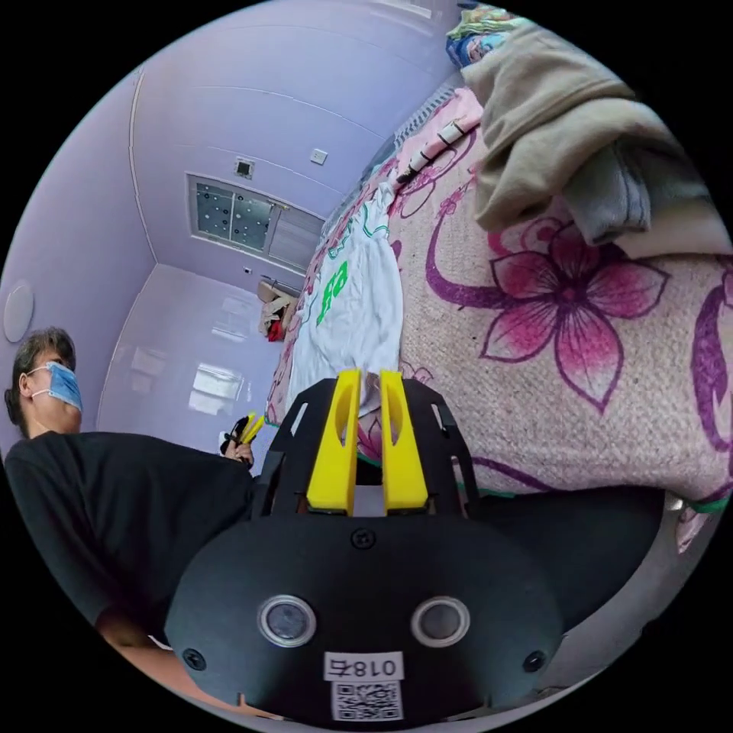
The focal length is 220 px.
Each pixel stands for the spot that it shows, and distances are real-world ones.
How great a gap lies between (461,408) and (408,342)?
73 millimetres

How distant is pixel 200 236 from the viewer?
1342 mm

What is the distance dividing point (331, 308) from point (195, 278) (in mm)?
2625

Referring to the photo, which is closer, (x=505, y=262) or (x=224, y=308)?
(x=505, y=262)

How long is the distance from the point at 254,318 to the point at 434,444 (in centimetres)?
259.7

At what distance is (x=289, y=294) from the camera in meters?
2.026

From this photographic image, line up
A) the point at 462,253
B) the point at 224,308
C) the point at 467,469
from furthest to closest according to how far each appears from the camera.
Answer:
the point at 224,308 > the point at 462,253 > the point at 467,469

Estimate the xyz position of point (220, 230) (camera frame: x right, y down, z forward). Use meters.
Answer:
(-1.268, -1.219, 1.323)

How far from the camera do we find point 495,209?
2.36 inches

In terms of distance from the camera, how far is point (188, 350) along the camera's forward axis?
1810 mm

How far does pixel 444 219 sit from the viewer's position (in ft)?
0.582

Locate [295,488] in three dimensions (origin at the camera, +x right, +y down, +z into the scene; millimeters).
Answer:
(-24, 37, 61)

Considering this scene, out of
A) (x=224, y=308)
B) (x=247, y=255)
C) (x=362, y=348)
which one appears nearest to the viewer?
(x=362, y=348)

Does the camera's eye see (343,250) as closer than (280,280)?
Yes

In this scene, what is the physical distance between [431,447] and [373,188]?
674 mm

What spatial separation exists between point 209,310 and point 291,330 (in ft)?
6.314

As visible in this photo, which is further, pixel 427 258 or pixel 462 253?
pixel 427 258

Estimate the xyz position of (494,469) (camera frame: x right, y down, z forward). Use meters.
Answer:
(0.069, 0.053, 0.100)

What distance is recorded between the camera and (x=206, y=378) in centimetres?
188.2

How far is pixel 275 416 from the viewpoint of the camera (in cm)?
61.5

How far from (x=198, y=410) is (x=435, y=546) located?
8.305 ft

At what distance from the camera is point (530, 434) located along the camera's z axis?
85 mm

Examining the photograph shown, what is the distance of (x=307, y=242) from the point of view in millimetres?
1457
